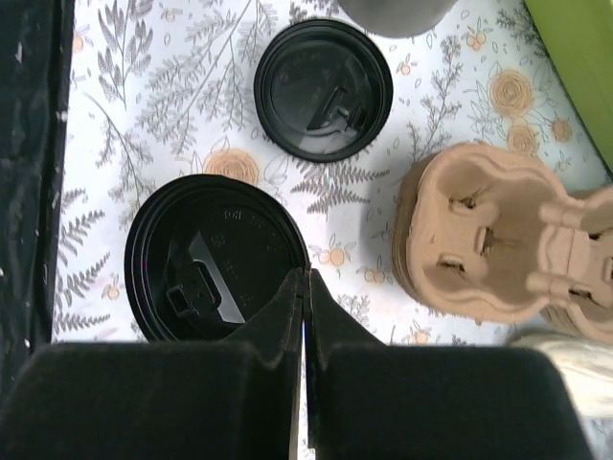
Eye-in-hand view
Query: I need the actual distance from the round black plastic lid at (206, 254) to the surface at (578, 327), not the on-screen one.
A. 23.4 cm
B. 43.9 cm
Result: A
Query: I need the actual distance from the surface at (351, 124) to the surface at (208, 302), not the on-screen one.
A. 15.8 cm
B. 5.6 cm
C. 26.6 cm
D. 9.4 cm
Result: A
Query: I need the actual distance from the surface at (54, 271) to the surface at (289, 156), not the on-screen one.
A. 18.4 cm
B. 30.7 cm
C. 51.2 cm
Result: A
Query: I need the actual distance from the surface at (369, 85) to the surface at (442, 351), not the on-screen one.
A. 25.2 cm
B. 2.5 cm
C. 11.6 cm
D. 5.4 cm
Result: A
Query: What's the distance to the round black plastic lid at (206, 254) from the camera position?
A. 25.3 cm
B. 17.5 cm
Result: B
